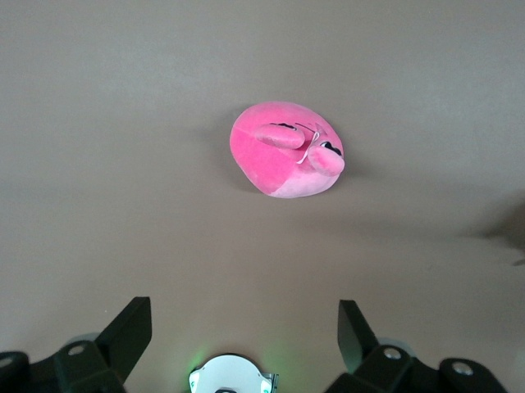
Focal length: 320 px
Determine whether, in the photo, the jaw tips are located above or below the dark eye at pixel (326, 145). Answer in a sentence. In the photo, the jaw tips are below the dark eye at pixel (326, 145).
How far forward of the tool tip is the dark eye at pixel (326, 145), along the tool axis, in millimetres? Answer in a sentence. For the fingertips to be even with the dark eye at pixel (326, 145), the arm must advance 264 mm.
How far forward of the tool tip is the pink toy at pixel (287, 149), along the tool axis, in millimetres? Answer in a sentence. For the fingertips to be even with the pink toy at pixel (287, 149), the arm must advance 274 mm.
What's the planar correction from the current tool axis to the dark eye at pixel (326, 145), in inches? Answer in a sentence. The in-plane displacement from the gripper axis to the dark eye at pixel (326, 145) amounts to 3.6 in right and 4.4 in up.
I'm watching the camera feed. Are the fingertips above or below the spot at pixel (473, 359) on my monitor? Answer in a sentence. The fingertips appear above the spot at pixel (473, 359) in the image.
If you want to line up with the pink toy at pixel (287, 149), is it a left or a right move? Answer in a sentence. Compared with the jaws, the pink toy at pixel (287, 149) is off to the right.
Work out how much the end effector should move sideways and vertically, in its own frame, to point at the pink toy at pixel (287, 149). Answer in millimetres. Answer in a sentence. The sideways and vertical offset from the gripper's axis to the pink toy at pixel (287, 149) is 40 mm right and 107 mm up.
